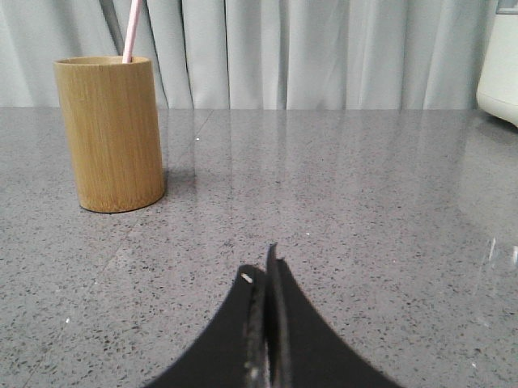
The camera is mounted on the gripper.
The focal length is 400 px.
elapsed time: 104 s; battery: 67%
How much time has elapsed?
104 s
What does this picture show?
A tan, wood-like cup with a thin pale pink stick in it stands on a speckled grey countertop in front of a white panelled wall, with part of a white object at the right edge and dark gripper tips at the bottom.
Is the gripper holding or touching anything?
No, it doesn't appear to be holding anything.
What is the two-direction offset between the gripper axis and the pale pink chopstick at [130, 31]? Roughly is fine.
The lateral and vertical move bringing the gripper in line with the pale pink chopstick at [130, 31] is 5 inches to the left and 3 inches up.
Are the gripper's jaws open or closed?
They look closed.
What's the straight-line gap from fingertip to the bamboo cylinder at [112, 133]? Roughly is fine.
The bamboo cylinder at [112, 133] is located 10 inches from the end effector's fingertips.
